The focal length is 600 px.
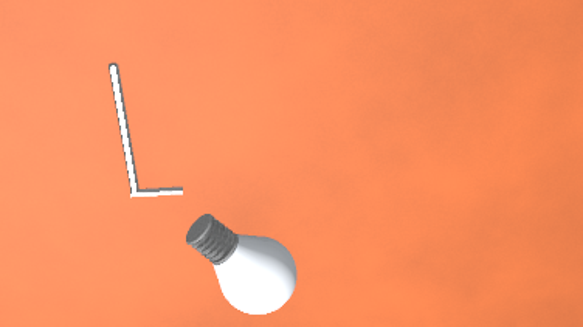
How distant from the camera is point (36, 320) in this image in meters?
0.25

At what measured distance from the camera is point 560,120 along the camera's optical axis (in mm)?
227

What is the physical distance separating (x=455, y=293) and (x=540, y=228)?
46mm

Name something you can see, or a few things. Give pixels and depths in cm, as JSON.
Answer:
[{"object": "hex key", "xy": [127, 141], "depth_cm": 21.0}, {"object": "bulb", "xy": [245, 265], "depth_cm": 21.5}]

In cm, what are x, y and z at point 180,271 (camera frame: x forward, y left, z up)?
(24.3, 4.5, -4.4)

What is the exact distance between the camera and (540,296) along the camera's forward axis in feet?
0.89

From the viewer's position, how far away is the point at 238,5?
0.19 m

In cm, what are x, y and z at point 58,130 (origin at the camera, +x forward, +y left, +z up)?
(20.8, 8.0, 1.1)

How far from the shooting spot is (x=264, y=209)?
233 mm

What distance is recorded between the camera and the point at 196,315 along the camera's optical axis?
25.6cm

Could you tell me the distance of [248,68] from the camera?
0.20m

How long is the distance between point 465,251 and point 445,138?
5.7 centimetres

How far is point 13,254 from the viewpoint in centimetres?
23.1
